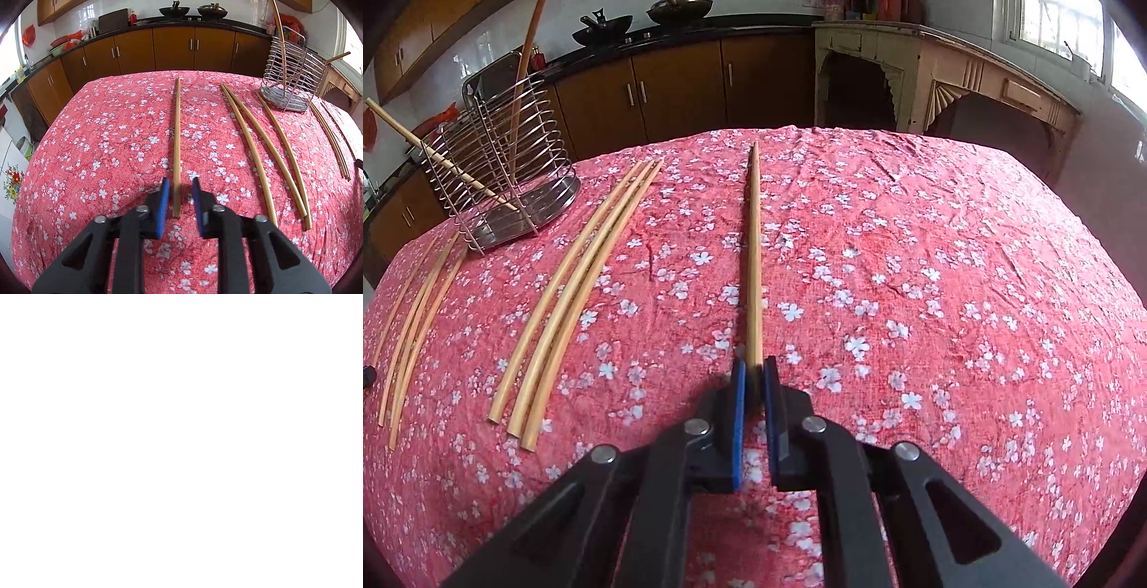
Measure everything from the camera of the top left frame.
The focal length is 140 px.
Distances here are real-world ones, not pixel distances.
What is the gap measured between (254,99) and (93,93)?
33.4 centimetres

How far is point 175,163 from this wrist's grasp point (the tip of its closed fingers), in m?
0.02

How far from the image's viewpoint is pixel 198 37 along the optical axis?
96.5 centimetres

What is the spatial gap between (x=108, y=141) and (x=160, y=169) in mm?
82

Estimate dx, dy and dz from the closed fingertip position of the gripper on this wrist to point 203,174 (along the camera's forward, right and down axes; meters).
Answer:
(0.006, 0.022, -0.008)

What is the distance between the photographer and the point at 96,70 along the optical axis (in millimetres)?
1136

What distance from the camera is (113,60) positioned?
3.550ft

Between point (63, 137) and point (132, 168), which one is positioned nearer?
point (132, 168)

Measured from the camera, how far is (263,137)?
6.52 inches

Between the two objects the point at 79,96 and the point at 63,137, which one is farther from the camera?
the point at 79,96

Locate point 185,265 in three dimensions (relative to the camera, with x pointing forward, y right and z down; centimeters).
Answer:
(8.2, 0.3, 9.4)

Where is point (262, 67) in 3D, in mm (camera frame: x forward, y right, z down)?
(1129, 868, -851)

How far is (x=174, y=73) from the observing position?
0.30 metres

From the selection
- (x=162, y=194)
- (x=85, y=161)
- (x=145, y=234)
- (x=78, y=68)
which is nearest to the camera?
(x=145, y=234)

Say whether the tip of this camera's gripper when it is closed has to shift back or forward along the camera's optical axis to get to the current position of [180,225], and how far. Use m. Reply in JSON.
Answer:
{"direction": "back", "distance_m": 0.025}

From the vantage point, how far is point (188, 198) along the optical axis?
0.12 meters

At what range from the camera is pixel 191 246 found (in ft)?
0.31

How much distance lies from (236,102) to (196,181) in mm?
170

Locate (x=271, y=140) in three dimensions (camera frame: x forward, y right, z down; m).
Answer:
(0.166, 0.126, -0.009)

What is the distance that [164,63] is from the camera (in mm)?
1180

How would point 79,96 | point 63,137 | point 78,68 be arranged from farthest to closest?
1. point 78,68
2. point 79,96
3. point 63,137

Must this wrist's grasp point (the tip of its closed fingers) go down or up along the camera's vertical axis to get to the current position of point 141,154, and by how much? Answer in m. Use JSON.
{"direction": "up", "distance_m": 0.027}

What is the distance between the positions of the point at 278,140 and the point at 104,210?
0.754 ft

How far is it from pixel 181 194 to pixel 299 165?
16.2 cm

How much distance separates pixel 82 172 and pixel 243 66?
1.54 m

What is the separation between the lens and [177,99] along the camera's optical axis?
0.714 ft

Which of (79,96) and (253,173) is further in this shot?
(79,96)
